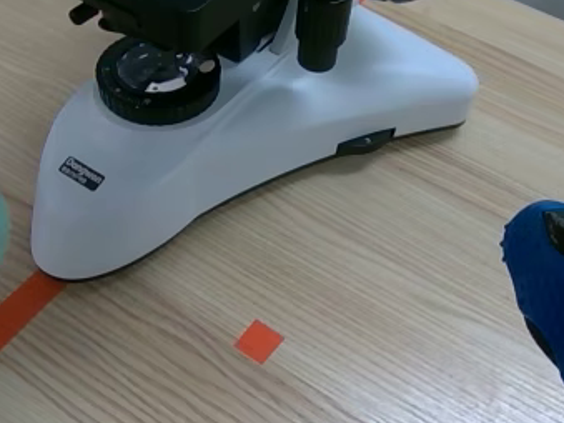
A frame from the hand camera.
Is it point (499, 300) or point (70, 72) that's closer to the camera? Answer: point (499, 300)
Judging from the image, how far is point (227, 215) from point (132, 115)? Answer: around 91 mm
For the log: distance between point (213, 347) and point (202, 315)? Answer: around 20 mm
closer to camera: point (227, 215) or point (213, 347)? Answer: point (213, 347)
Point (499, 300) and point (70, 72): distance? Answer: around 323 mm
